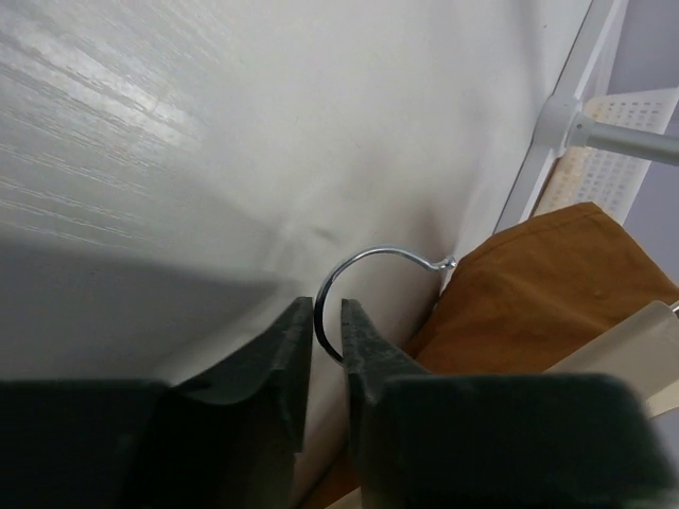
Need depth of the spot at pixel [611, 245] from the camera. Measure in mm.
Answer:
Estimated at 239 mm.
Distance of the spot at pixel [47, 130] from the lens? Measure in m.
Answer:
Looks like 0.073 m.
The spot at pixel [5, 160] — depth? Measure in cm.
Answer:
7.0 cm or so.
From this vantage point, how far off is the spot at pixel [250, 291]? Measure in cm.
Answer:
Estimated at 13.7 cm.
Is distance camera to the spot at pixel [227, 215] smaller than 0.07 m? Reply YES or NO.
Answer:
NO
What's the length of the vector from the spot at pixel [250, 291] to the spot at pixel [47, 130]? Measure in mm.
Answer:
Approximately 75 mm.
